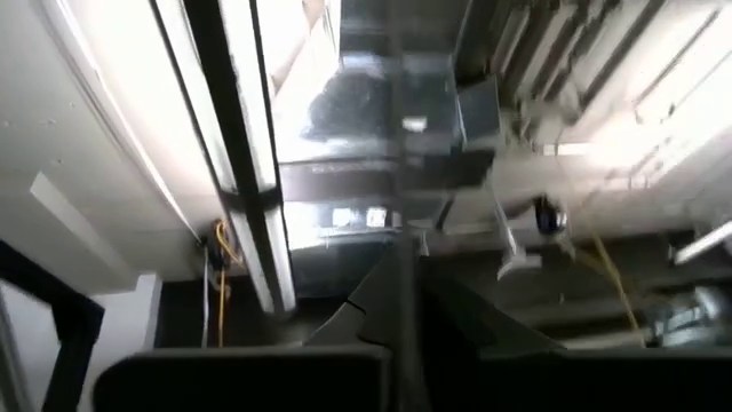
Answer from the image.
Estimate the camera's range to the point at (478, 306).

Somewhere near 7.3cm.

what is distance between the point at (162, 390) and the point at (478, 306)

Just about 5.5cm.

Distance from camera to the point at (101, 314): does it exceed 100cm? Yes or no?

No

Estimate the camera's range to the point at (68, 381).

Its depth is about 53.8cm.

